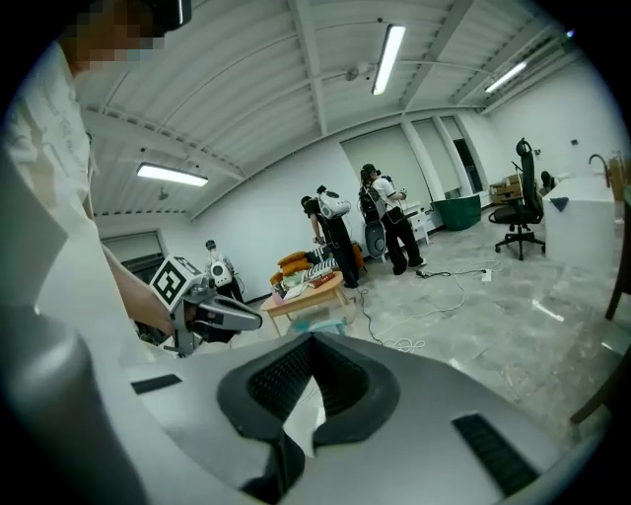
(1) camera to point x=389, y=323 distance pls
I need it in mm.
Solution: Looks like 1166 millimeters.
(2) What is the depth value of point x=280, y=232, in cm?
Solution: About 302.3 centimeters.
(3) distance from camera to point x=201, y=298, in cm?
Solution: Its depth is about 20.8 centimeters.
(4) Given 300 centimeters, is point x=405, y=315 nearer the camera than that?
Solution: Yes
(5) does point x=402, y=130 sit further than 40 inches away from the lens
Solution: Yes
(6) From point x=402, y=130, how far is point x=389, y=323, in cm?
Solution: I'd say 383.9 centimeters.
